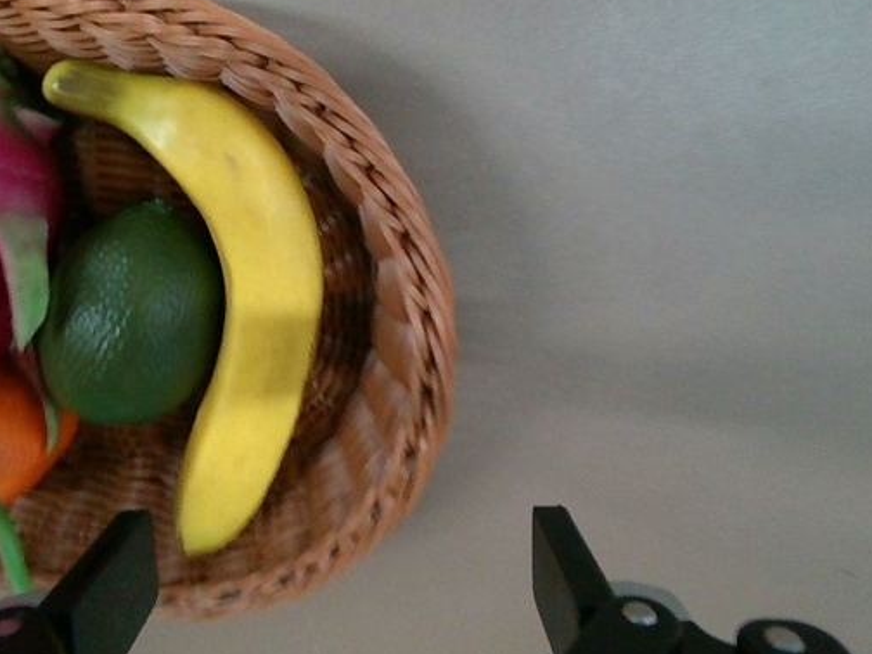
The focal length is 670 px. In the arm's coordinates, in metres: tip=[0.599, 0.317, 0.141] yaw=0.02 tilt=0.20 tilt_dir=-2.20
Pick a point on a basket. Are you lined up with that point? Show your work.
Basket: at (374, 419)
Spot straight below the gripper: (383, 384)
Offset right in the picture ~ -0.003 m
Offset up in the picture ~ -0.017 m
Picture right, in the arm's axes = (cos(yaw), sin(yaw)) = (cos(0.02), sin(0.02)) = (1.000, 0.020)
Picture up, in the arm's axes = (-sin(yaw), cos(yaw)) = (-0.020, 1.000)
Move = offset right * picture right + offset up * picture up = -0.003 * (1.000, 0.020) + (-0.017) * (-0.020, 1.000) = (-0.003, -0.017) m
New position = tip + move = (0.599, 0.317) + (-0.003, -0.017) = (0.596, 0.300) m
Length of the move = sqrt((-0.003)**2 + (-0.017)**2) = 0.017 m
Lined up (within 0.02 m)? 0.017 < 0.02, so yes
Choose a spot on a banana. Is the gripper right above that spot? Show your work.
Banana: at (205, 137)
Spot straight below the gripper: (383, 384)
Offset right in the picture ~ -0.054 m
Offset up in the picture ~ 0.088 m
Picture right, in the arm's axes = (cos(yaw), sin(yaw)) = (cos(0.02), sin(0.02)) = (1.000, 0.020)
Picture up, in the arm's axes = (-sin(yaw), cos(yaw)) = (-0.020, 1.000)
Move = offset right * picture right + offset up * picture up = -0.054 * (1.000, 0.020) + 0.088 * (-0.020, 1.000) = (-0.056, 0.087) m
New position = tip + move = (0.599, 0.317) + (-0.056, 0.087) = (0.543, 0.404) m
Length of the move = sqrt((-0.056)**2 + 0.087**2) = 0.103 m
Lined up (within 0.02 m)? 0.103 >= 0.02, so no
